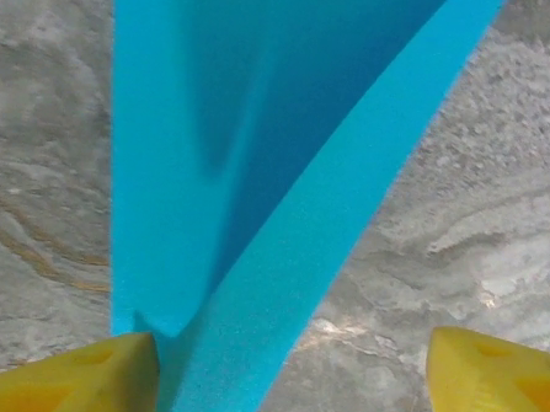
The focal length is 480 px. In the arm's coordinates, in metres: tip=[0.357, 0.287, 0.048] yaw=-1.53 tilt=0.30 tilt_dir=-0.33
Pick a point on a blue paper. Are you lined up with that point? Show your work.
Blue paper: at (294, 37)
Where the gripper would land: (285, 313)
Offset right in the image ≈ 0.004 m
Offset up in the image ≈ 0.063 m
Image right, in the arm's axes = (cos(yaw), sin(yaw)) = (cos(-1.53), sin(-1.53)) = (0.041, -0.999)
Image up, in the arm's axes = (-sin(yaw), cos(yaw)) = (0.999, 0.041)
Move = offset right × image right + offset up × image up = 0.004 × (0.041, -0.999) + 0.063 × (0.999, 0.041) = (0.063, -0.001) m
New position = tip + move = (0.357, 0.287) + (0.063, -0.001) = (0.420, 0.286) m
Distance to move = √(0.063² + (-0.001)²) = 0.063 m
Lined up (within 0.02 m)? 0.063 ≥ 0.02, so no
